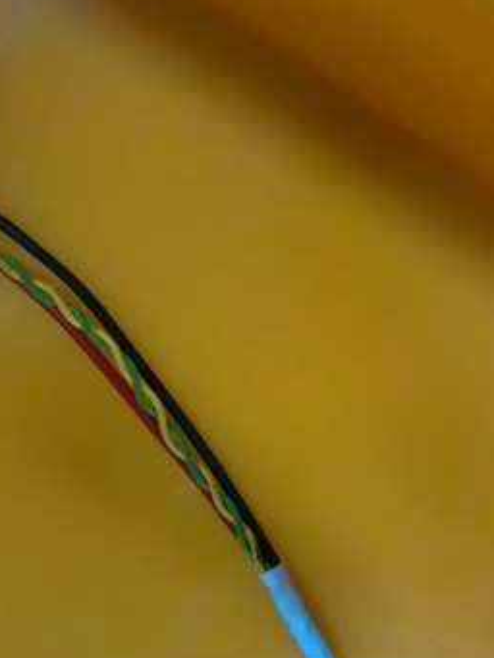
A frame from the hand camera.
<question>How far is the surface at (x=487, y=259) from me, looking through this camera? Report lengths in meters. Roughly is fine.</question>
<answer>Roughly 0.11 m.</answer>
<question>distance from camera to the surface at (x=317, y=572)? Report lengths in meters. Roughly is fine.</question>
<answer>Roughly 0.13 m.</answer>
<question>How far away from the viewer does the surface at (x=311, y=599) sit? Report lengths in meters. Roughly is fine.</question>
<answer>Roughly 0.13 m.</answer>
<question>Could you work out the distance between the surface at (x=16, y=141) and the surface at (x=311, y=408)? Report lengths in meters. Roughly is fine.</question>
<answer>Roughly 0.06 m.</answer>
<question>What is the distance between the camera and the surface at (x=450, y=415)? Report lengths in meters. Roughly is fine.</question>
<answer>Roughly 0.12 m.</answer>
